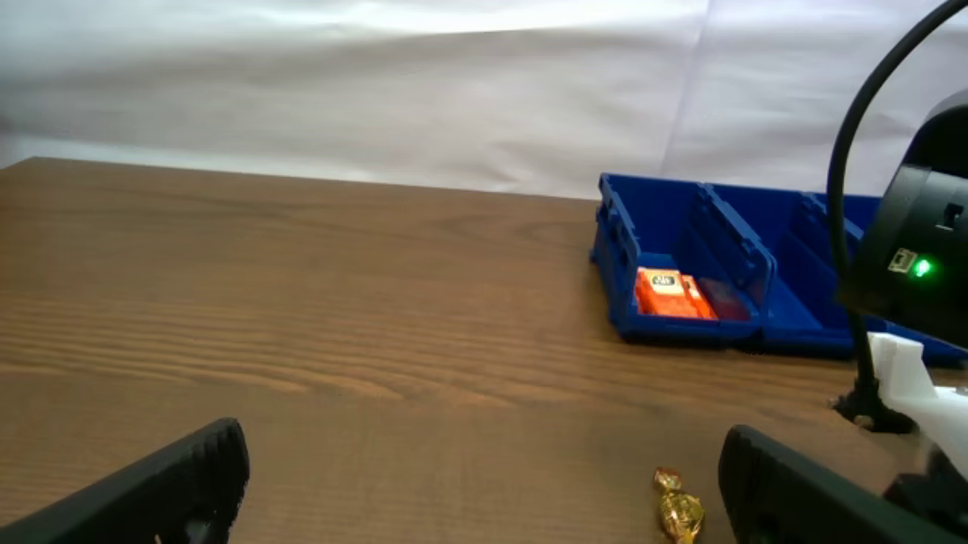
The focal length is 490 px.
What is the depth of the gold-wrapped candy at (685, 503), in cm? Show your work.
Physical size ≈ 2.2 cm
Edge pixels: (659, 507), (701, 501)
Size in the image = √((701 − 659)² + (507 − 501)²) = 42 px
Depth = focal length × physical size ÷ size in the image = 490 × 2.2 ÷ 42 = 25.7 cm
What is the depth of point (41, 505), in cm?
24.7
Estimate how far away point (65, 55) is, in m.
0.57
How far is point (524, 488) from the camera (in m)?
0.27
